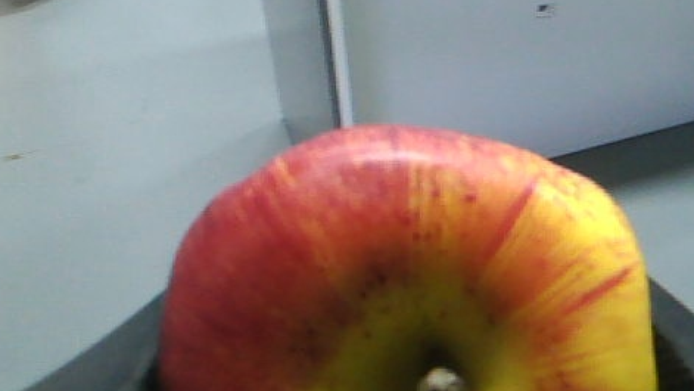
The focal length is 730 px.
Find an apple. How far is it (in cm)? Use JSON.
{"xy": [405, 315], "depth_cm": 9.3}
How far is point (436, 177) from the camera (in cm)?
9.4
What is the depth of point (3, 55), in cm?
249.2
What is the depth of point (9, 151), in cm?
205.3
